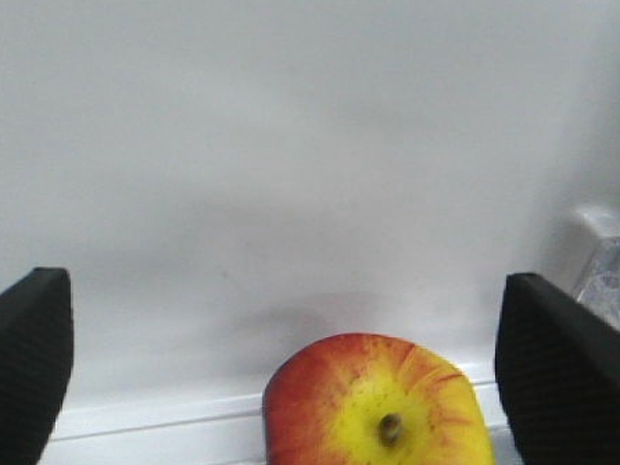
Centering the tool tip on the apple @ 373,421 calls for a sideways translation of 0.023 m to the right.
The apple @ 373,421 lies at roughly 0.191 m from the camera.
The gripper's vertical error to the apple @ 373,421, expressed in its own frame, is 0.067 m down.
